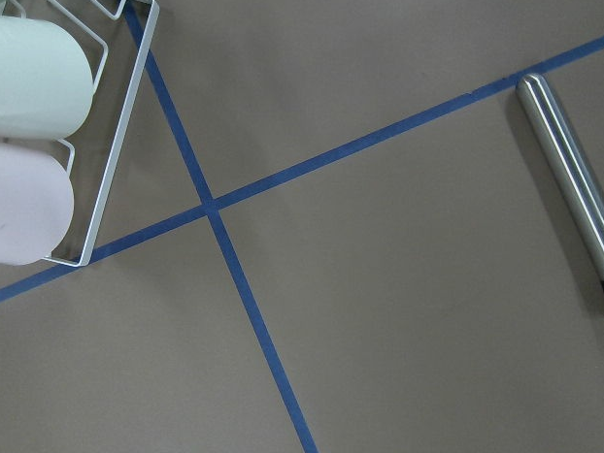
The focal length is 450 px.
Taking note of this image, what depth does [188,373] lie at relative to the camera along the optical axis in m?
0.366

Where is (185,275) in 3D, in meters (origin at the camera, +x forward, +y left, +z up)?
(0.369, 0.095, -0.041)

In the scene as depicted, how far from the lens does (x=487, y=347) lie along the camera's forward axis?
36.7 centimetres

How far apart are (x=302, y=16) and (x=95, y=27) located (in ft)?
0.566

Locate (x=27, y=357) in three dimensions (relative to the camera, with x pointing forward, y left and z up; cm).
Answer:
(36.6, 22.4, -10.7)

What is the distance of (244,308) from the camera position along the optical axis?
36.8cm

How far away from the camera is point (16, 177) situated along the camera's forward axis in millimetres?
249

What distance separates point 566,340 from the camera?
14.43 inches

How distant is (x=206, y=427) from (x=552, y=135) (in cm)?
36.2

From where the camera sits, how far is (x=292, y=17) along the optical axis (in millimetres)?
378

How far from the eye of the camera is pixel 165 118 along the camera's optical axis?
0.375 metres

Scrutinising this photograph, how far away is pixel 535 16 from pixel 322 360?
33.7 cm

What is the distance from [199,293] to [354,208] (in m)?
0.145

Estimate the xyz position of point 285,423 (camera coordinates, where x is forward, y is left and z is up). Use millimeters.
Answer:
(364, 13, -160)

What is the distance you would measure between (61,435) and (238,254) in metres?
0.205

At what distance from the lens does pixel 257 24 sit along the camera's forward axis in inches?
14.89

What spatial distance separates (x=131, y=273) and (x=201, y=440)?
0.148 meters

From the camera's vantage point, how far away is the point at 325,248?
37.0 cm
